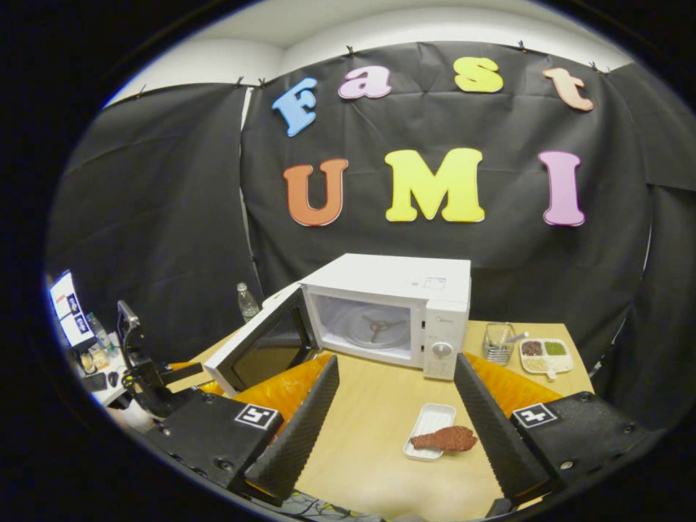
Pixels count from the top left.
For pixel (359, 384) versus pixel (259, 230), the deeper object is pixel (259, 230).
Measured from the camera, pixel (578, 203) is 494 mm away.
Looking at pixel (446, 348) and pixel (259, 182), what sits nearer the lens is pixel (446, 348).
The camera sees pixel (197, 200) at a depth of 876 mm.
The distance from pixel (446, 348) to pixel (578, 203) is 735 mm.
The estimated depth of pixel (197, 309) from the camera is 906 mm.
